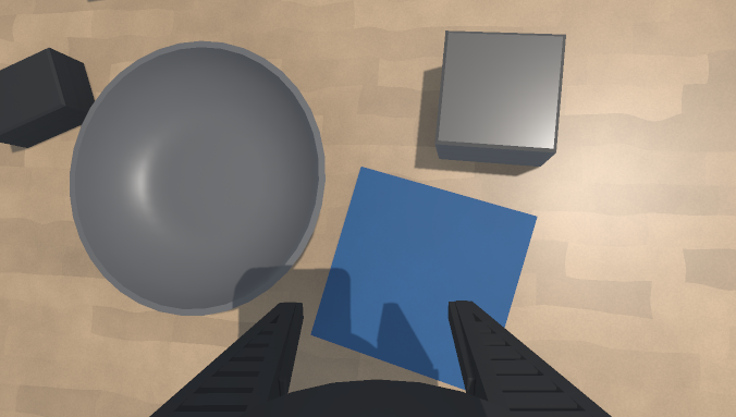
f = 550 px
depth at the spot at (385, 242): 263 mm
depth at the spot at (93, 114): 263 mm
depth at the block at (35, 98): 270 mm
